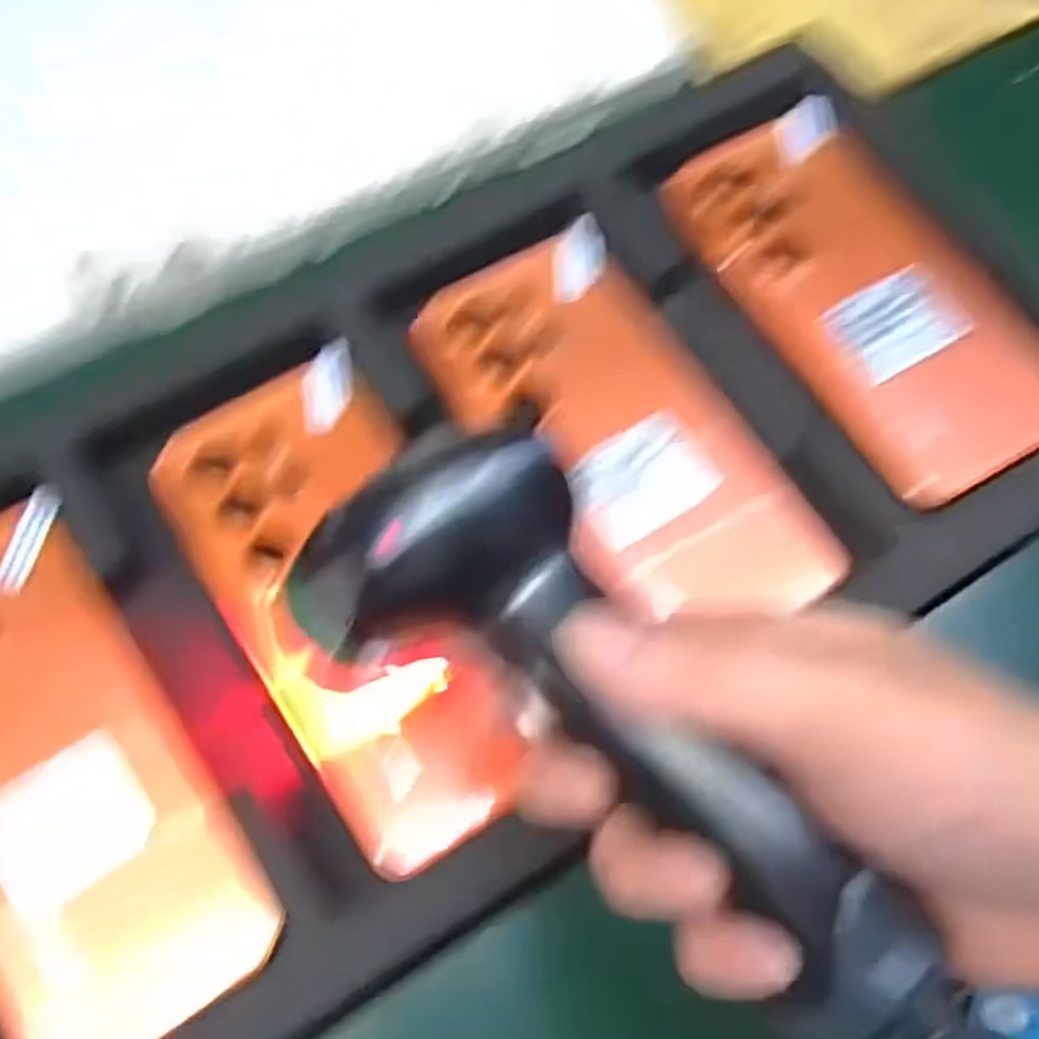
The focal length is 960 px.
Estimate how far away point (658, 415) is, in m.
0.342
